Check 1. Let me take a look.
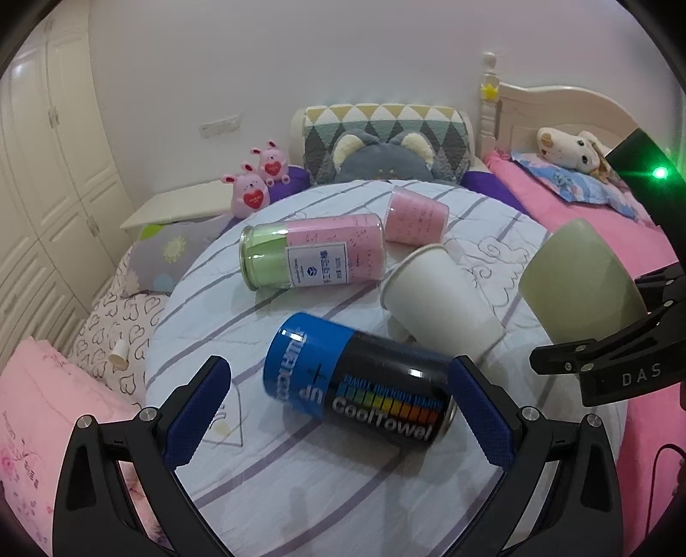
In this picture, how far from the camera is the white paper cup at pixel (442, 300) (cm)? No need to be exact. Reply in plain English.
I'd estimate 17 cm.
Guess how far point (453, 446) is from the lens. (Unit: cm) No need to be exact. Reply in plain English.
It's 14 cm away.
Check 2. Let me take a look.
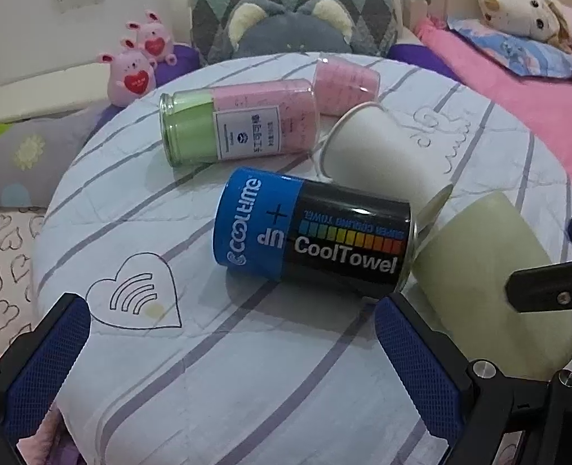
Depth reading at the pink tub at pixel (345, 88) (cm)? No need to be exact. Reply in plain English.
Depth: 32 cm.
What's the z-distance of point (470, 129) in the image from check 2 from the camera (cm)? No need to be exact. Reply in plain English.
About 35 cm from the camera.
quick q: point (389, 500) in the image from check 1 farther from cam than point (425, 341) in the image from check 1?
no
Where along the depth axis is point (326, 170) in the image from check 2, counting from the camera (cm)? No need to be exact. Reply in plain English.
Its depth is about 27 cm.
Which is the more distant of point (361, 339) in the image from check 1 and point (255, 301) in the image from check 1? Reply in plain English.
Point (255, 301) in the image from check 1 is the farther one.
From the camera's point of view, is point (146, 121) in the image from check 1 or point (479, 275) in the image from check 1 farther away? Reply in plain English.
Probably point (146, 121) in the image from check 1.
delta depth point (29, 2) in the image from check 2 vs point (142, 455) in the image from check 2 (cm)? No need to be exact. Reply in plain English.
76 cm farther.
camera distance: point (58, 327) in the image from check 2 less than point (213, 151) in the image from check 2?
yes
